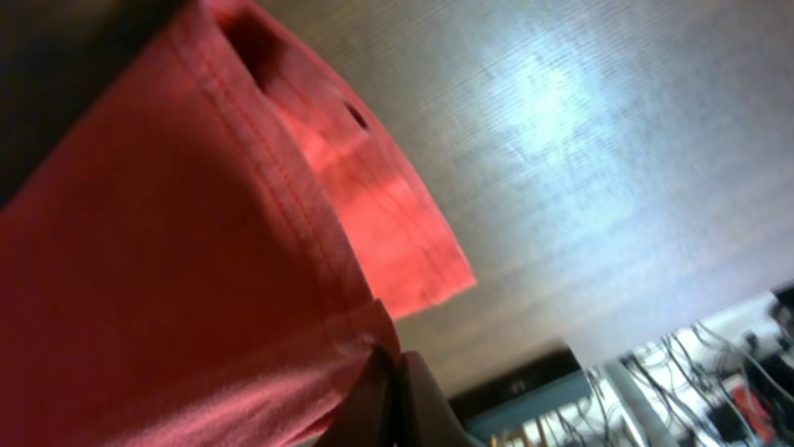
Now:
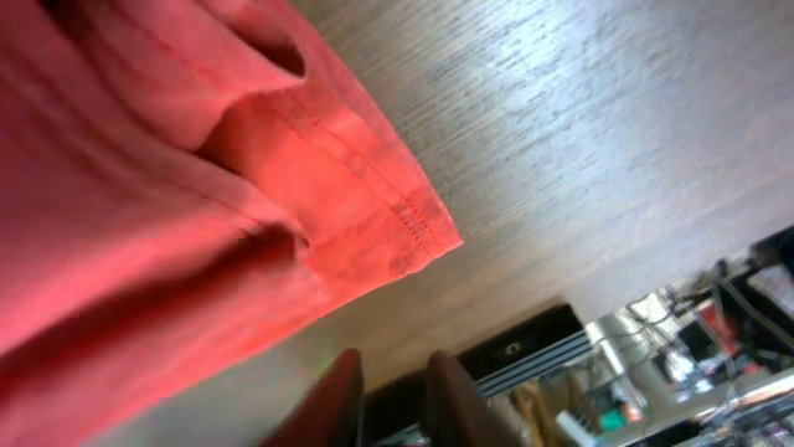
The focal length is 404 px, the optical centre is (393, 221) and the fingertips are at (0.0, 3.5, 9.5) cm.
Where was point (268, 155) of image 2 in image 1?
[348, 208]
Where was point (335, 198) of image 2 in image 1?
[385, 242]
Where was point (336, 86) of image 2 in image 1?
[394, 163]
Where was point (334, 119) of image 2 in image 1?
[391, 185]
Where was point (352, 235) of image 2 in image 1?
[393, 270]
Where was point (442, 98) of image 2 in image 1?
[464, 175]
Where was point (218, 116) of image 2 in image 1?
[320, 174]
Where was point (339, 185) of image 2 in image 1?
[389, 233]
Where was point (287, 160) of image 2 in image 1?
[359, 212]
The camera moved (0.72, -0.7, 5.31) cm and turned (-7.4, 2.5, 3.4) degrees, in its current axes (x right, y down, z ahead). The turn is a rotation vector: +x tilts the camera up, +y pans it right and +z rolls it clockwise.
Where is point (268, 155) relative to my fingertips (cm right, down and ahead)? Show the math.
In image 1: (348, 208)
Lens distortion: small
Corrected for the turn = (348, 208) rotated by (7.4, -2.5, -3.4) degrees = (327, 158)
Shift in x = 327 - 268 = 59 px
Pixels from centre = 327 - 393 = -66 px
Depth = (focal length * move right - pixels from centre * move ahead) / shift = (404 * 0.72 - (-66) * 5.31) / 59 = (290.88 - (-350.46)) / 59 = 641.34 / 59 = 10.9 cm
Right of the camera = (x - centre x) * depth / focal length = (268 - 393) * 10.9 / 404 = -3.4 cm
Down from the camera = (y - centre y) * depth / focal length = (155 - 221) * 10.9 / 404 = -1.8 cm
Offset = (right, down, depth) - fingertips = (-3.4, -1.8, 10.9) - (0.0, 3.5, 9.5) = (-3.4, -5.3, 1.4) cm
Between the fingers? no
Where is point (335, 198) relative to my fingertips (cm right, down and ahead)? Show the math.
In image 1: (385, 242)
Lens distortion: small
Corrected for the turn = (385, 242) rotated by (7.4, -2.5, -3.4) degrees = (367, 191)
Shift in x = 367 - 335 = 32 px
Pixels from centre = 367 - 393 = -26 px
Depth = (focal length * move right - pixels from centre * move ahead) / shift = (404 * 0.72 - (-26) * 5.31) / 32 = (290.88 - (-138.06)) / 32 = 428.94 / 32 = 13.4 cm
Right of the camera = (x - centre x) * depth / focal length = (335 - 393) * 13.4 / 404 = -1.9 cm
Down from the camera = (y - centre y) * depth / focal length = (198 - 221) * 13.4 / 404 = -0.8 cm
Offset = (right, down, depth) - fingertips = (-1.9, -0.8, 13.4) - (0.0, 3.5, 9.5) = (-1.9, -4.3, 3.9) cm
Between the fingers? no
